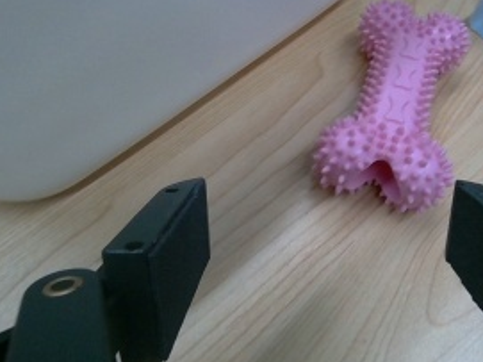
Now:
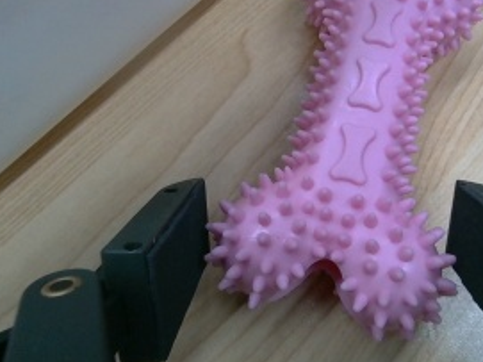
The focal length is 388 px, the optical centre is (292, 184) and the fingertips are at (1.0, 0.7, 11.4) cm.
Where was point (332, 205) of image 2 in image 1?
[385, 131]
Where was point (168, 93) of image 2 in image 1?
[271, 83]
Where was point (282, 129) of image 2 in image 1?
[344, 109]
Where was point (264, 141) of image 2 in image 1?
[333, 115]
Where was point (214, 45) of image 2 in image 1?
[300, 59]
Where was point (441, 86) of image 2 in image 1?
[441, 94]
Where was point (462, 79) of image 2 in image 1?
[454, 91]
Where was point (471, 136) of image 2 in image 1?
[460, 123]
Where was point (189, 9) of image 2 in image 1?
[289, 35]
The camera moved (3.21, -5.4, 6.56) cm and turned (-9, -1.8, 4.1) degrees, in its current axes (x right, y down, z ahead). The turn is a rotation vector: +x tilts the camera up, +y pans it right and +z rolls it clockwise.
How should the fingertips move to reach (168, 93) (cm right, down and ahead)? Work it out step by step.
Same point in image 1: (271, 83)
Lens distortion: small
Without the rotation = (271, 83) rotated by (9, 1.8, -4.1) degrees = (273, 16)
Shift in x = 273 - 168 = 105 px
Pixels from centre = 273 - 292 = -19 px
Depth = (focal length · move right - pixels from centre · move ahead) / shift = (388 · 3.21 - (-19) · 6.56) / 105 = (1245.48 - (-124.64)) / 105 = 1370.12 / 105 = 13.0 cm
Right of the camera = (x - centre x) · depth / focal length = (168 - 292) · 13.0 / 388 = -4.2 cm
Down from the camera = (y - centre y) · depth / focal length = (93 - 184) · 13.0 / 388 = -3.0 cm
From the fingertips = (right, down, depth) - fingertips = (-4.2, -3.0, 13.0) - (1.0, 0.7, 11.4) = (-5.2, -3.7, 1.6) cm
Is that point where the fingertips would close? no
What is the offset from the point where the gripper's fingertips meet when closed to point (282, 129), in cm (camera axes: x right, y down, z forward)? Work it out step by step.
Same point in image 1: (344, 109)
Lens distortion: small
Without the rotation = (344, 109) rotated by (9, 1.8, -4.1) degrees = (351, 39)
Shift in y = 39 - 129 = -90 px
Pixels from centre = 39 - 184 = -145 px
Depth = (focal length · move down - pixels from centre · move ahead) / shift = (388 · (-5.4) - (-145) · 6.56) / (-90) = (-2095.2 - (-951.2)) / (-90) = -1144 / (-90) = 12.7 cm
Right of the camera = (x - centre x) · depth / focal length = (282 - 292) · 12.7 / 388 = -0.3 cm
Down from the camera = (y - centre y) · depth / focal length = (129 - 184) · 12.7 / 388 = -1.8 cm
From the fingertips = (right, down, depth) - fingertips = (-0.3, -1.8, 12.7) - (1.0, 0.7, 11.4) = (-1.3, -2.5, 1.3) cm
Is that point where the fingertips would close? no
